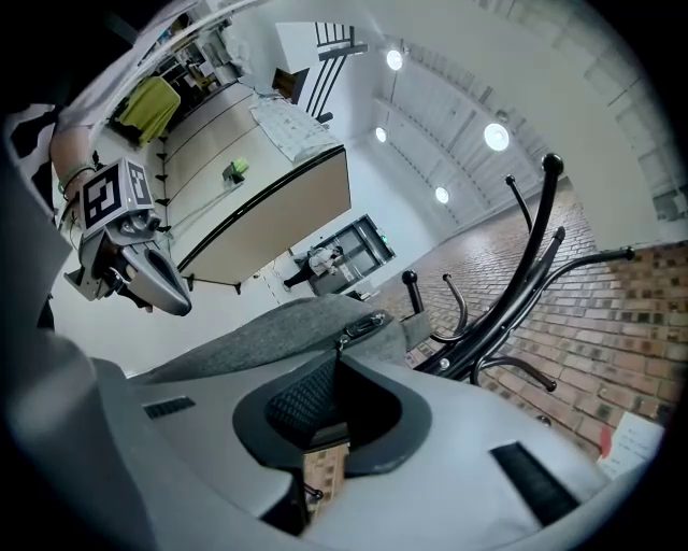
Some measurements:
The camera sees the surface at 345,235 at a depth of 4.833 m.
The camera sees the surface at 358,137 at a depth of 4.527 m.
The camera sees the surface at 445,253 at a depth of 2.942 m.
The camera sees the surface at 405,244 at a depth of 4.626 m.
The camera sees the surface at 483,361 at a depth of 0.147 m.
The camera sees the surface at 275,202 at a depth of 1.123 m.
